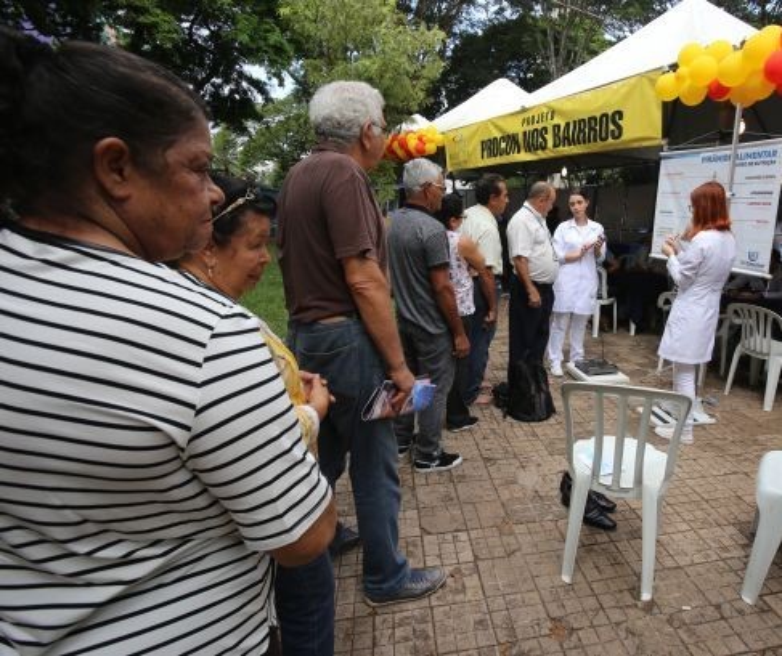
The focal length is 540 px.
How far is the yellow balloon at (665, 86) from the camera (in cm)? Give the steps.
Edge pixels: (667, 72), (667, 101)
Real size ~ 23.8 cm
Size in the image = 101 - 72 = 29 px
Depth = focal length * real size / size in the image = 540 * 23.8 / 29 = 443.2 cm
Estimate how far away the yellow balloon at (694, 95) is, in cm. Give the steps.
Edge pixels: (679, 95), (706, 95)
Real size ~ 21.3 cm
Size in the image = 706 - 679 = 27 px
Depth = focal length * real size / size in the image = 540 * 21.3 / 27 = 426.0 cm
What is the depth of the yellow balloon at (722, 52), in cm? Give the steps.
Edge pixels: (711, 55), (728, 41)
Real size ~ 16.8 cm
Size in the image = sqrt((728 - 711)**2 + (55 - 41)**2) = 22 px
Depth = focal length * real size / size in the image = 540 * 16.8 / 22 = 412.4 cm
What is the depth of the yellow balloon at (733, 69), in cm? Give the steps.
Edge pixels: (733, 51), (733, 87)
Real size ~ 25.5 cm
Size in the image = 87 - 51 = 36 px
Depth = focal length * real size / size in the image = 540 * 25.5 / 36 = 382.5 cm
